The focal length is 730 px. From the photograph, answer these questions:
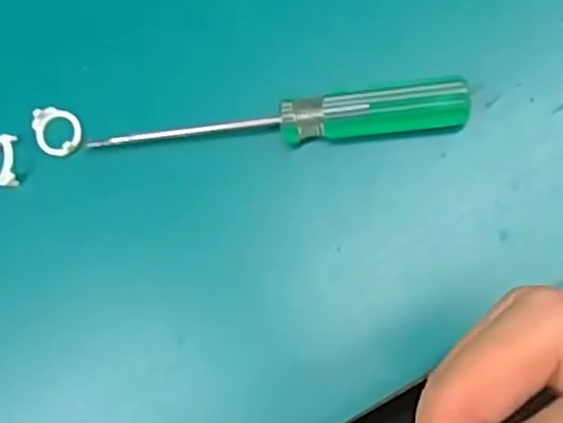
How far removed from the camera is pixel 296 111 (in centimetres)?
21.8

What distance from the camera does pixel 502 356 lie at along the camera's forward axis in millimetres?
151

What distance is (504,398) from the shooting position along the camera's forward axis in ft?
0.493

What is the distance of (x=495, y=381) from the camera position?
15.0 centimetres

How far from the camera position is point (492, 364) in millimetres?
151

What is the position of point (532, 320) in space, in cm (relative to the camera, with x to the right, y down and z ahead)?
(5.4, 2.3, 15.3)

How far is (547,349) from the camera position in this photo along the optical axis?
0.150 metres

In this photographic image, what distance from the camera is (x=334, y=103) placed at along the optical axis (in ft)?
0.714

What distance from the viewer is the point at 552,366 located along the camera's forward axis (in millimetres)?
150

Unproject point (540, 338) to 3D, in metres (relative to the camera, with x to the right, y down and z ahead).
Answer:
(0.055, 0.027, 0.151)

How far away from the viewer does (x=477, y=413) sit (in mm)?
150
